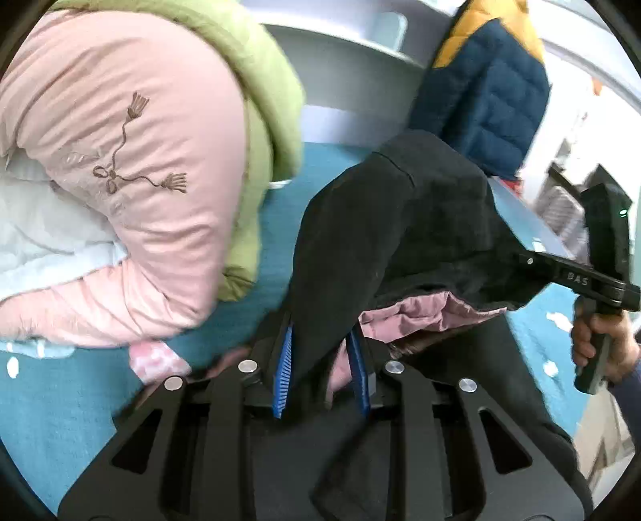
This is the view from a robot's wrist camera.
At which pixel can you see a pink garment, and how far away, in cm?
Answer:
<132, 180>, 16.8 cm
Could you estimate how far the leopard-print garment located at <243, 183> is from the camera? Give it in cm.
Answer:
can't see any leopard-print garment
Locate the navy puffer coat with one point.
Answer:
<485, 96>
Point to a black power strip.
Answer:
no black power strip in this image
